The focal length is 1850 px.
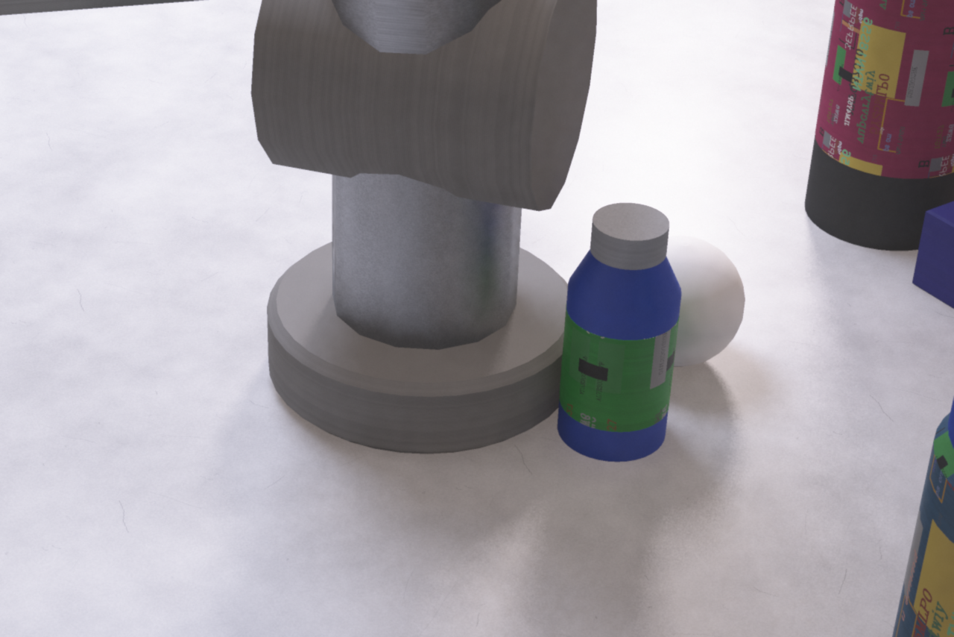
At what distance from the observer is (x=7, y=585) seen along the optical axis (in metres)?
0.672

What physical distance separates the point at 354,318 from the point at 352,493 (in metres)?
0.076

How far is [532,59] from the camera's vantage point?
664mm

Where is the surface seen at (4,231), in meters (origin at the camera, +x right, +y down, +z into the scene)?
(-0.227, -0.042, 0.886)

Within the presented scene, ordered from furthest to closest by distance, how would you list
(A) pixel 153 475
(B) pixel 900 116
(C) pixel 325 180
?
(C) pixel 325 180, (B) pixel 900 116, (A) pixel 153 475

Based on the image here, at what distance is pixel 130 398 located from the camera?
774 mm

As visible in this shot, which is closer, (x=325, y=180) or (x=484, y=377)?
(x=484, y=377)

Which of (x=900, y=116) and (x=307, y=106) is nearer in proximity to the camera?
(x=307, y=106)

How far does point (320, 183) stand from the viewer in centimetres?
93.9

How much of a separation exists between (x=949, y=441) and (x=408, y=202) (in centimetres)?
24.7

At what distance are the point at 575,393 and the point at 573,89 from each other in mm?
121

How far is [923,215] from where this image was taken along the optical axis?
0.895 metres

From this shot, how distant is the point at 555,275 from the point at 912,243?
20.5 cm

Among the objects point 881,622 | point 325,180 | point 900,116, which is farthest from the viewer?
point 325,180

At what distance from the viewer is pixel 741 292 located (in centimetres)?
78.9

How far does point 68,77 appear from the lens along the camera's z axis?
1032 mm

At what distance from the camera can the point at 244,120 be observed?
0.996 meters

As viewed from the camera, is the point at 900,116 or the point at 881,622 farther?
the point at 900,116

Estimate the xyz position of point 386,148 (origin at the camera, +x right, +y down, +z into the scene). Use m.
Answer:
(-0.034, -0.064, 0.695)

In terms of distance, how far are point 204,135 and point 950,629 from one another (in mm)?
544

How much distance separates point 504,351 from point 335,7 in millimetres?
159

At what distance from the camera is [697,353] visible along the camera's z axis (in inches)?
30.94

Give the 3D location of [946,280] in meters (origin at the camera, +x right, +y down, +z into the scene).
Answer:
(0.218, -0.017, 0.857)
